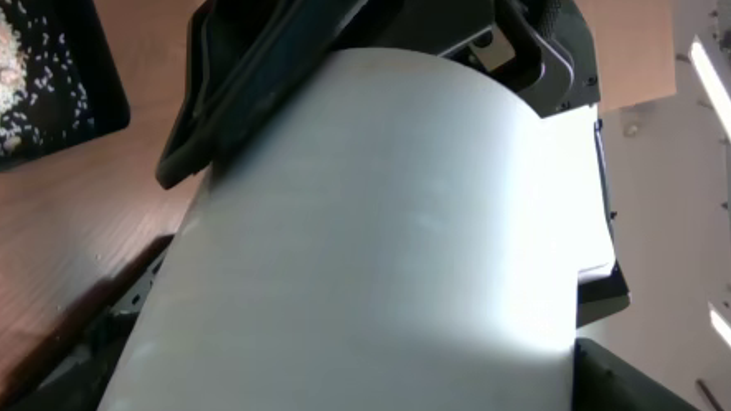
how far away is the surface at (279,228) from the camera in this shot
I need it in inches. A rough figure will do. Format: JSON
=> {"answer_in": 3}
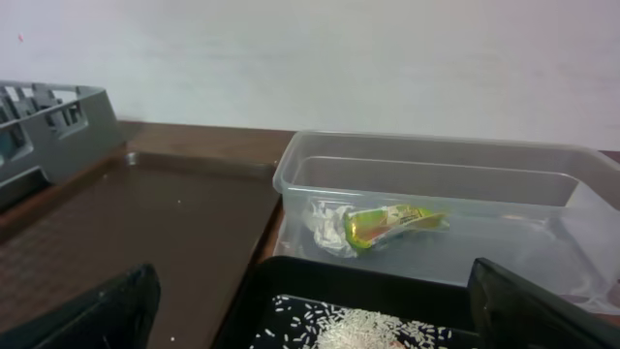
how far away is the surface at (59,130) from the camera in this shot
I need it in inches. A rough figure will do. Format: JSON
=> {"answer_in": 18}
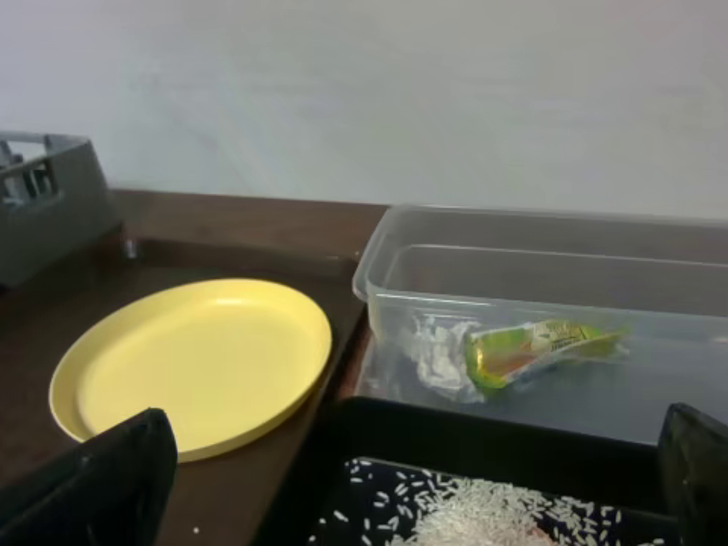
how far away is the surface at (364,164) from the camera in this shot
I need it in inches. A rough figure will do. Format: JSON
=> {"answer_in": 24}
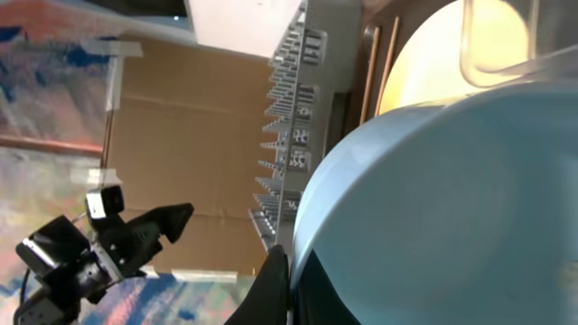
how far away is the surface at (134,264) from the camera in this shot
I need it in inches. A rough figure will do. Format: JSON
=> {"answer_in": 15}
